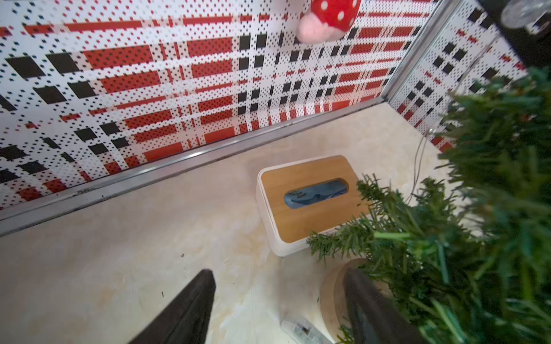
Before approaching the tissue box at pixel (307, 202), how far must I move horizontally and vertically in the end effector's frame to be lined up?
Right 0.045 metres and down 0.091 metres
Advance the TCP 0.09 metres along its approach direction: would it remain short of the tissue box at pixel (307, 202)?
Yep
